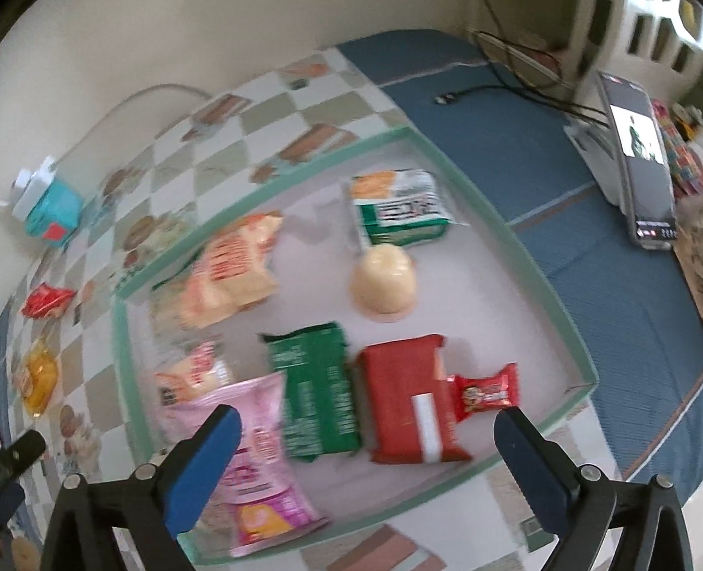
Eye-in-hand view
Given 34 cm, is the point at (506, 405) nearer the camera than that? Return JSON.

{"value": true}

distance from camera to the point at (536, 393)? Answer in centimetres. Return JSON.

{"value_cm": 15.4}

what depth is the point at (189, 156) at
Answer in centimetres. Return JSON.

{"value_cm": 30.6}

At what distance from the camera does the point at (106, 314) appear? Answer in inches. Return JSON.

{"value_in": 9.6}

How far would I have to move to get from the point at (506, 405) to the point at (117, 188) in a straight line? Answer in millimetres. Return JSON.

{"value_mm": 511}

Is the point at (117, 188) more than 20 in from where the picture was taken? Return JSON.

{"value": false}

